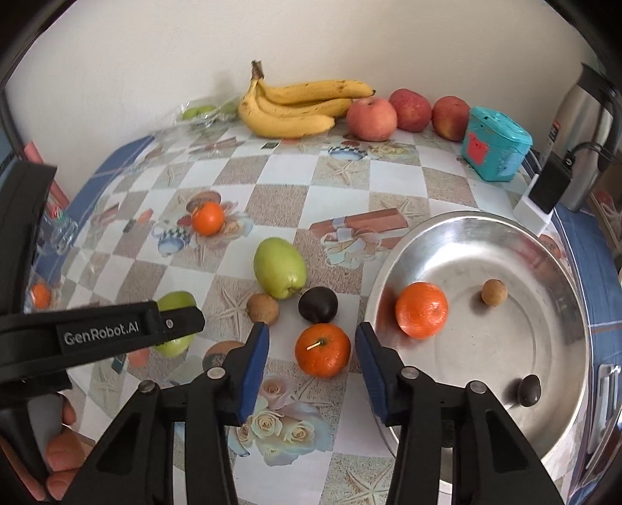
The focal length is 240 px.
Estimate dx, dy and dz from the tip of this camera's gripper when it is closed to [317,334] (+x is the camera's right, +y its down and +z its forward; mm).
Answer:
(3, 6, 18)

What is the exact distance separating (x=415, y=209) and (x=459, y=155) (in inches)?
6.42

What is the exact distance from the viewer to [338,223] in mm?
227

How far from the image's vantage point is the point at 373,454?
0.403 feet

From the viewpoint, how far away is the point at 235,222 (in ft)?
0.806

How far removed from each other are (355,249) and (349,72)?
1.170 ft

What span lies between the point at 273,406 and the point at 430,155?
34.3cm

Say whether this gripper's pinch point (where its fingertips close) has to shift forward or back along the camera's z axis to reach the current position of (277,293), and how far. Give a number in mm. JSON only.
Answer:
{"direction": "forward", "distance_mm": 45}

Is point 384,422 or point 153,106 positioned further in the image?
point 153,106

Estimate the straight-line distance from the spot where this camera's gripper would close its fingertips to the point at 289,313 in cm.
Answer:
5.9

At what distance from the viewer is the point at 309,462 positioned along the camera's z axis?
0.408ft

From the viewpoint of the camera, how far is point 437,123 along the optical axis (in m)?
0.290

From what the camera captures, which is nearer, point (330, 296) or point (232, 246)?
point (330, 296)

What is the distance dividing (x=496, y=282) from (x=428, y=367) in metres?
0.091

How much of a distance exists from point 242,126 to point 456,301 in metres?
0.442

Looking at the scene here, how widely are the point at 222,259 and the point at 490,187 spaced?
0.342 meters

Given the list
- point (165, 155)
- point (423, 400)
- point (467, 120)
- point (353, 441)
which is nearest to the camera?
point (423, 400)

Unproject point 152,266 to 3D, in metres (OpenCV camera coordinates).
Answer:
(-0.180, -0.001, 0.230)

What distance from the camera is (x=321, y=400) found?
149 millimetres

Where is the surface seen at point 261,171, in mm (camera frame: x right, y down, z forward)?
(-61, -123, 284)

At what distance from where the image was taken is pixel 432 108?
293mm

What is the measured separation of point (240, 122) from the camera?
1.299 ft

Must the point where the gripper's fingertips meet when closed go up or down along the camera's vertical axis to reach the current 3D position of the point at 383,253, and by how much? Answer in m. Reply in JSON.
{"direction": "up", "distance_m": 0.049}

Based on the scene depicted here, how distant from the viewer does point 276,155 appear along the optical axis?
297 millimetres

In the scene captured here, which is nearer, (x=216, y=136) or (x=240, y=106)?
(x=240, y=106)

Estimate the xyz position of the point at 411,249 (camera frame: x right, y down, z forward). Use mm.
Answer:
(78, -14, 171)

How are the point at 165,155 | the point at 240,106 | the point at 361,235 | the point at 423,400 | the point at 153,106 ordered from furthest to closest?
the point at 153,106 → the point at 165,155 → the point at 240,106 → the point at 361,235 → the point at 423,400
